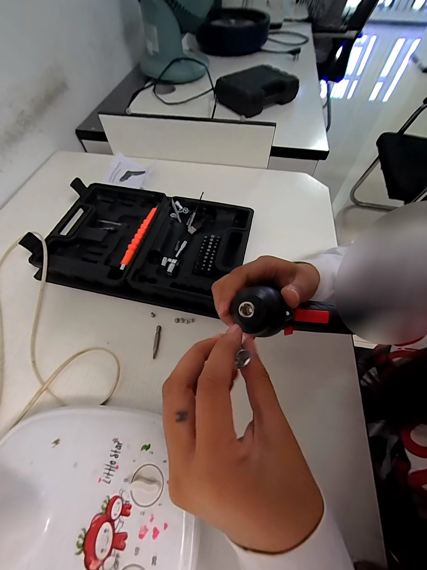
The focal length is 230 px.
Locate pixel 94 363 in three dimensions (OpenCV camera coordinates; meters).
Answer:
(-0.162, 0.107, 0.310)

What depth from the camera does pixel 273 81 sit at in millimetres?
664

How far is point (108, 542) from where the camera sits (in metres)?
0.195

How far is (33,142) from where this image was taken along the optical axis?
54.0 cm

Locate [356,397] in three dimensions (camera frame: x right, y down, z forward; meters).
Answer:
(0.182, 0.143, 0.290)

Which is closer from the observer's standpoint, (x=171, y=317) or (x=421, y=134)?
(x=171, y=317)

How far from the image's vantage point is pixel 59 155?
1.929ft

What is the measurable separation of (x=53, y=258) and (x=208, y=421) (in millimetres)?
379

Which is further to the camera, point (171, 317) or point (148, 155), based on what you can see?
point (148, 155)

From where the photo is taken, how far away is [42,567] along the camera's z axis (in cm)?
18.9

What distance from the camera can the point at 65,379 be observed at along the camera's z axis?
0.992 ft

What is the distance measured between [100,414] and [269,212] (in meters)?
0.686

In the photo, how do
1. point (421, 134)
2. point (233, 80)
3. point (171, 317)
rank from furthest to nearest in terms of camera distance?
point (421, 134), point (233, 80), point (171, 317)

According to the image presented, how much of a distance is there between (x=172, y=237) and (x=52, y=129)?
49.4 centimetres

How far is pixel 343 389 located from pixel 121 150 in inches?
26.51

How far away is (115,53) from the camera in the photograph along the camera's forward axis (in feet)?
2.507

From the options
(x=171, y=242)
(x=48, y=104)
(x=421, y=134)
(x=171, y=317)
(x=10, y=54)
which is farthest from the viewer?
(x=421, y=134)

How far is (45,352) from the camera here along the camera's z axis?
32.7 centimetres

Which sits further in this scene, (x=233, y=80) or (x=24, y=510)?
(x=233, y=80)

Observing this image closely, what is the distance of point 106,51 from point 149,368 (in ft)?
3.382

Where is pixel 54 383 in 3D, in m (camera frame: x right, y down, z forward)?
(-0.210, 0.130, 0.300)

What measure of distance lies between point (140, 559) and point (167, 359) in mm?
179

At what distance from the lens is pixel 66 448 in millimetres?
232
